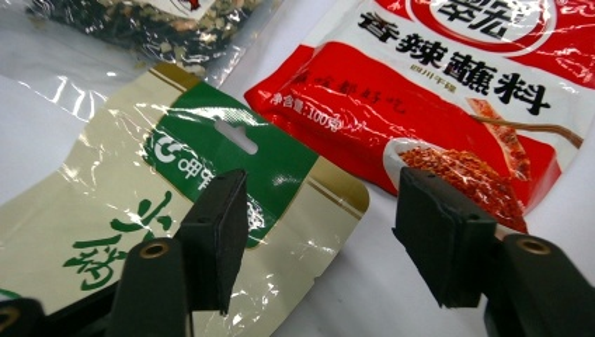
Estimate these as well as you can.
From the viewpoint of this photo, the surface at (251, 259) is 122 mm away.
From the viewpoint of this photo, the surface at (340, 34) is 171 mm away.
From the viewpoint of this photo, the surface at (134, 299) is 51 mm away.
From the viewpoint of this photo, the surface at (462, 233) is 66 mm away.
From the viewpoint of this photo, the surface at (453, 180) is 123 mm away.
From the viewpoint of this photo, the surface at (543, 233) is 134 mm away.
